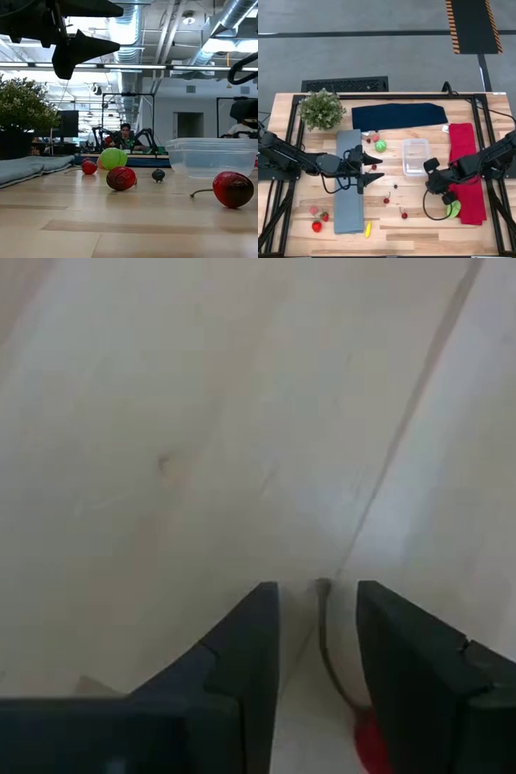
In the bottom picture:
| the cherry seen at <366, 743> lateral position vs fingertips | Right 1.2 centimeters. |
